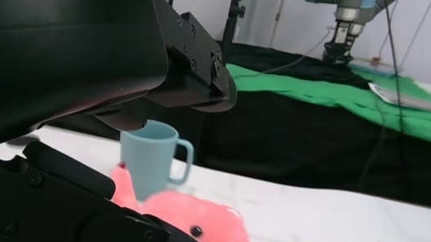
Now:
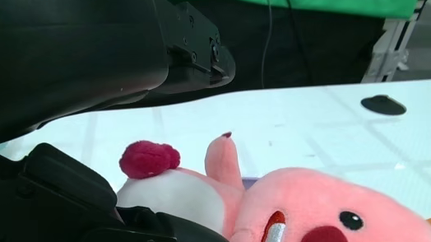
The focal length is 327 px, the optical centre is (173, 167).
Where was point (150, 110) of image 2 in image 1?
[275, 186]
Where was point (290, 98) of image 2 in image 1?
[395, 210]
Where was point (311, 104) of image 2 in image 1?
[414, 221]
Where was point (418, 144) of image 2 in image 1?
out of view
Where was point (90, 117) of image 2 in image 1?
[229, 177]
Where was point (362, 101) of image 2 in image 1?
out of view
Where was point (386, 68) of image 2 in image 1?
out of view
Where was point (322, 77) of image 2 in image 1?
[418, 199]
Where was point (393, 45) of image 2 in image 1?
out of view
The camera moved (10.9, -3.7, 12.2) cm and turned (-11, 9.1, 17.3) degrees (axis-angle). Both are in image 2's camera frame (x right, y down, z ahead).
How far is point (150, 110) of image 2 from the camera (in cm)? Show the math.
Match in image 1: (275, 186)
Lens distortion: small
Corrected for the turn = (275, 186) rotated by (11, -9.1, -17.3) degrees = (214, 101)
Disparity in x = 214 − 150 = 64 px
Pixels from centre = 214 − 173 = 41 px
Depth = (focal length × move right − pixels from centre × move ahead) ÷ disparity = (327 × 10.9 − 41 × 12.2) ÷ 64 = (3564.3 − 500.2) ÷ 64 = 3064.1 ÷ 64 = 47.9 cm
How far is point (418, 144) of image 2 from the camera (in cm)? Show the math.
Match in image 1: out of view, so can't triangulate
Depth ≈ 39.5 cm
